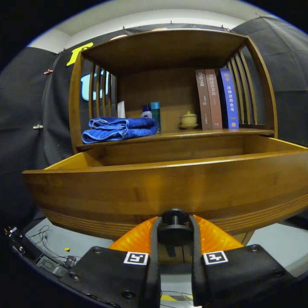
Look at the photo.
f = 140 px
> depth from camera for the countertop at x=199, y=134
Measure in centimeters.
Close to 29.1 centimeters.
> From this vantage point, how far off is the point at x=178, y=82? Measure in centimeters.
I'd estimate 57.5 centimeters.
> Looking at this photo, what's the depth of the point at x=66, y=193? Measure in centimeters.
Maybe 16.2 centimeters.
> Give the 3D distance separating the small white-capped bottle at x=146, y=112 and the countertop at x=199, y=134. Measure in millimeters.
Straight line: 359 millimeters.
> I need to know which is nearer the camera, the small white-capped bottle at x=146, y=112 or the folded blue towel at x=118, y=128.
Pretty sure it's the folded blue towel.
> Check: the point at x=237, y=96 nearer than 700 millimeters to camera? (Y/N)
Y.
